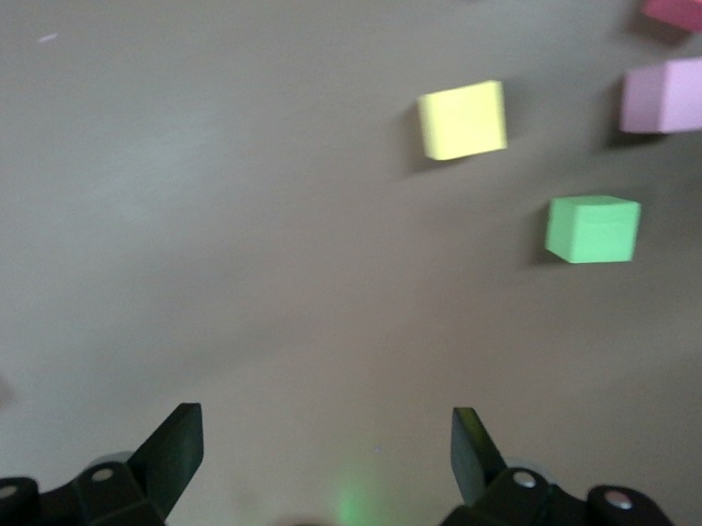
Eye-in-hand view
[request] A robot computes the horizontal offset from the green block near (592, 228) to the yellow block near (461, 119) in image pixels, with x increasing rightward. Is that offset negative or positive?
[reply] negative
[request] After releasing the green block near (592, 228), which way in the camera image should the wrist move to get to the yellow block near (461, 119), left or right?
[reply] left
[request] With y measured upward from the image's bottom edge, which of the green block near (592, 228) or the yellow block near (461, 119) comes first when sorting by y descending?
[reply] the yellow block
